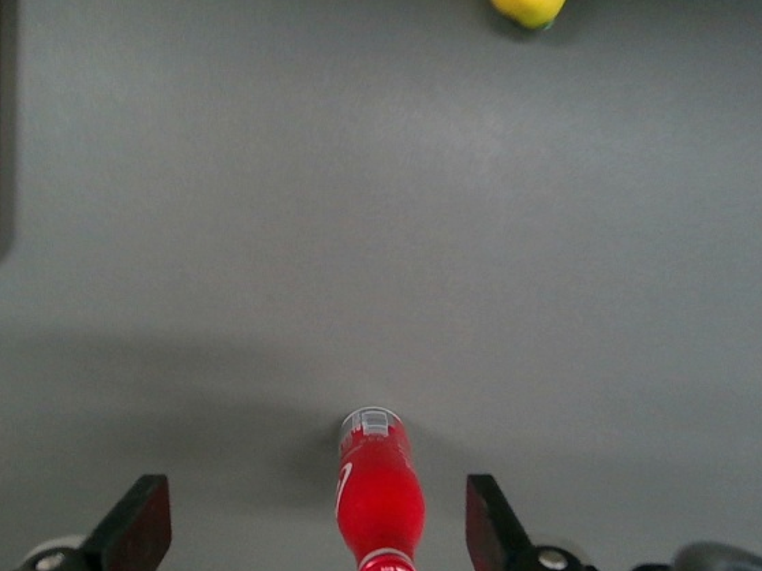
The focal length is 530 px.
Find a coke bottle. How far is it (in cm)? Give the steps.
Position in the image: (378, 525)
Edges: (336, 519), (425, 519)
Span in the image = 425 - 336 = 89 px
Physical span: about 4.9 cm
Distance from the camera = focal length * physical span / span in the image = 530 * 4.9 / 89 = 29.2 cm
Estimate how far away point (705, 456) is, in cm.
41.4
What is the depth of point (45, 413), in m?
0.403
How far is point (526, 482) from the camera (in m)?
0.415
